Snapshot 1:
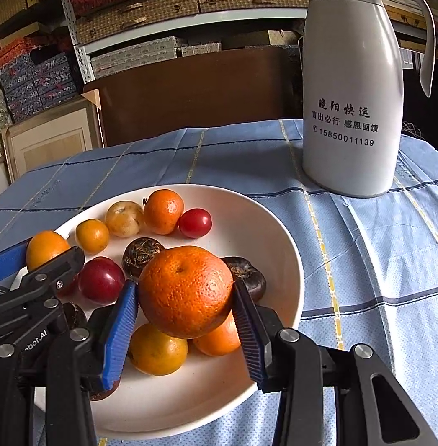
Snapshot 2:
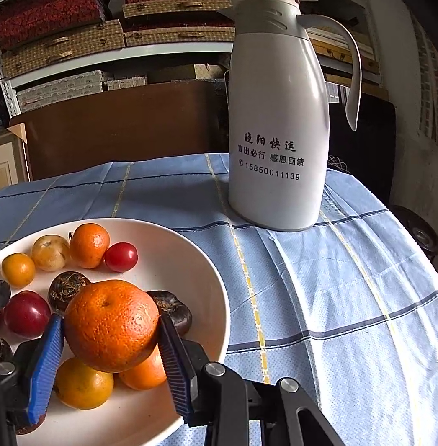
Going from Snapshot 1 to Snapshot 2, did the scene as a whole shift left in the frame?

yes

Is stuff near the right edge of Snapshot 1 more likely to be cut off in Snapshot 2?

no

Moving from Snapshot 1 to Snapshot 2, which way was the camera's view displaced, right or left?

right

